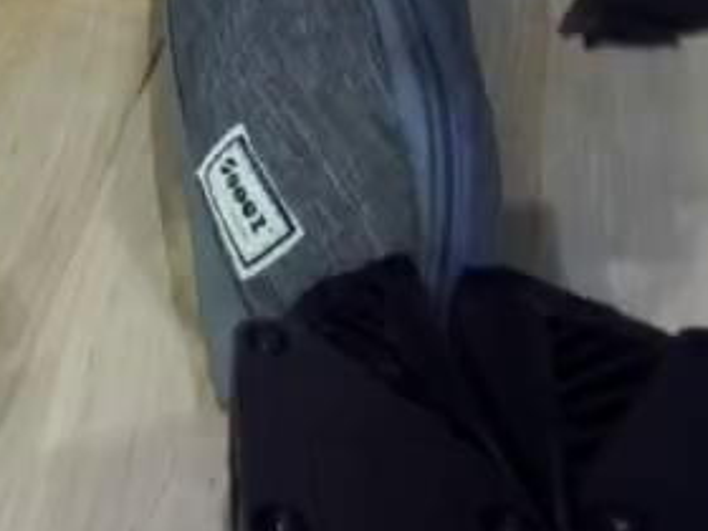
Query: Does the gap between the lens and pixel (319, 203) exceed 10 centimeters?
[a] Yes
[b] No
Result: a
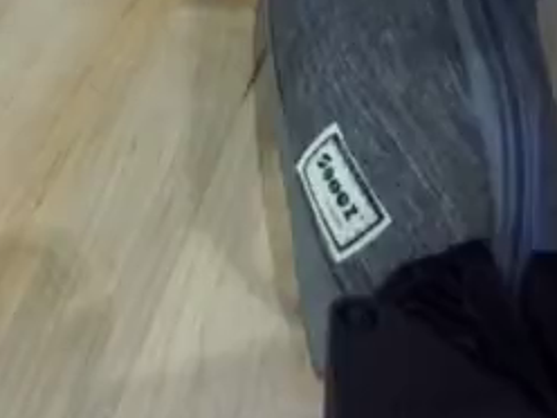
Query: Does the gap between the lens and pixel (120, 322) exceed 60 centimeters?
[a] No
[b] Yes
Result: a
